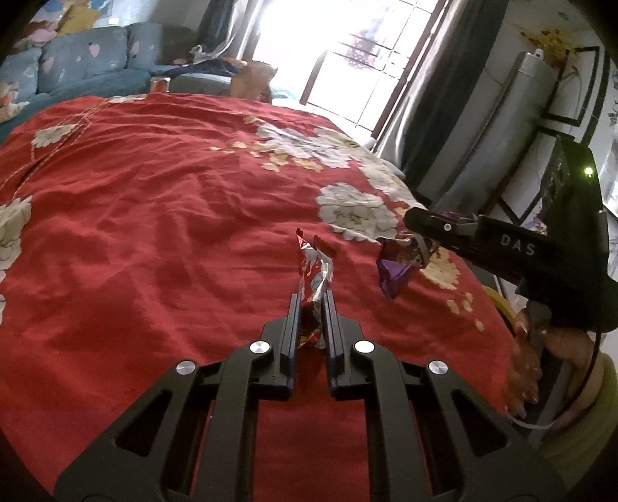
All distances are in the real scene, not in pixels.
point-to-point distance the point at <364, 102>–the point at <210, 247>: 230.8 centimetres
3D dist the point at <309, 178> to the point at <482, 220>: 21.4 centimetres
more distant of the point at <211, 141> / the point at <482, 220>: the point at <211, 141>
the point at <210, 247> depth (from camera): 16.3 centimetres
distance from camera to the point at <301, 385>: 11.6 centimetres
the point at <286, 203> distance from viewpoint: 23.3 centimetres
